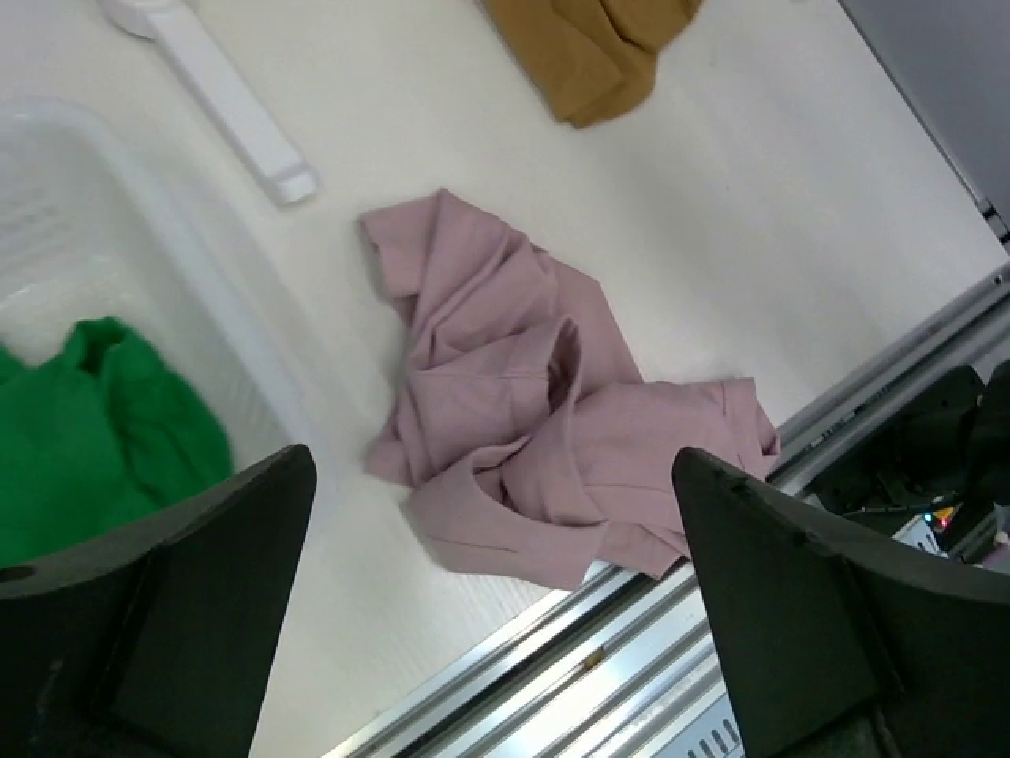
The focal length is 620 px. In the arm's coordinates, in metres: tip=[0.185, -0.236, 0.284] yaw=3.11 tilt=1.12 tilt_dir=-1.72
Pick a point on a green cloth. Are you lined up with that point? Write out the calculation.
Green cloth: pixel (95, 427)
Going straight down, the gripper lands at: (408, 509)
Gap right in the picture ~ -0.172 m
Gap up in the picture ~ 0.038 m
Picture right, in the arm's axes = (cos(yaw), sin(yaw)) = (cos(3.11), sin(3.11)) = (-1.000, 0.032)
Picture up, in the arm's axes = (-sin(yaw), cos(yaw)) = (-0.032, -1.000)
Move = gap right * picture right + gap up * picture up = -0.172 * (-1.000, 0.032) + 0.038 * (-0.032, -1.000) = (0.171, -0.044) m
New position = tip + move = (0.185, -0.236) + (0.171, -0.044) = (0.356, -0.280) m
Distance to move = sqrt(0.171**2 + (-0.044)**2) = 0.177 m
Lined up (within 0.02 m)? 0.177 >= 0.02, so no
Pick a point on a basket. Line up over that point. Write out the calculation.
Basket: pixel (190, 269)
Going straight down, the gripper lands at: (408, 509)
Gap right in the picture ~ -0.122 m
Gap up in the picture ~ 0.111 m
Picture right, in the arm's axes = (cos(yaw), sin(yaw)) = (cos(3.11), sin(3.11)) = (-1.000, 0.032)
Picture up, in the arm's axes = (-sin(yaw), cos(yaw)) = (-0.032, -1.000)
Move = gap right * picture right + gap up * picture up = -0.122 * (-1.000, 0.032) + 0.111 * (-0.032, -1.000) = (0.118, -0.115) m
New position = tip + move = (0.185, -0.236) + (0.118, -0.115) = (0.303, -0.351) m
Distance to move = sqrt(0.118**2 + (-0.115)**2) = 0.165 m
Lined up already (within 0.02 m)? 0.165 >= 0.02, so no
